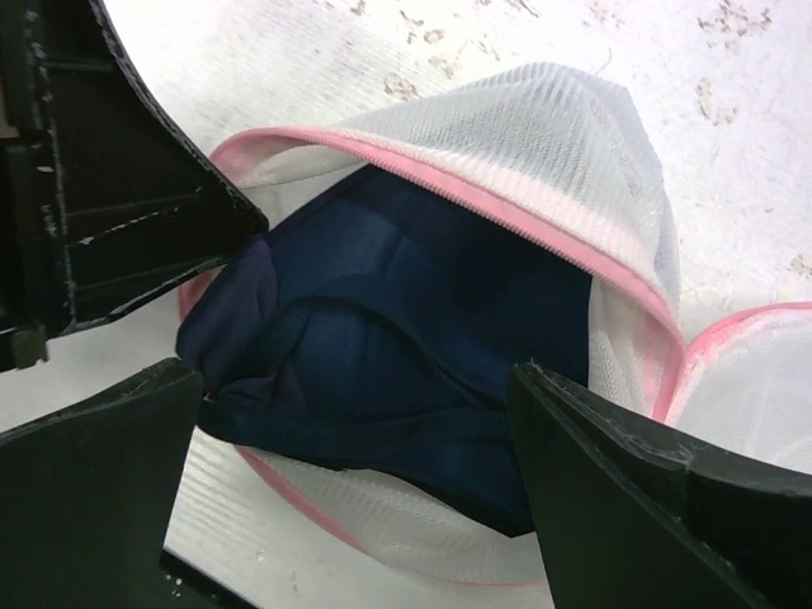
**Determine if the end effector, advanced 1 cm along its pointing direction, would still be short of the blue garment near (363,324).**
yep

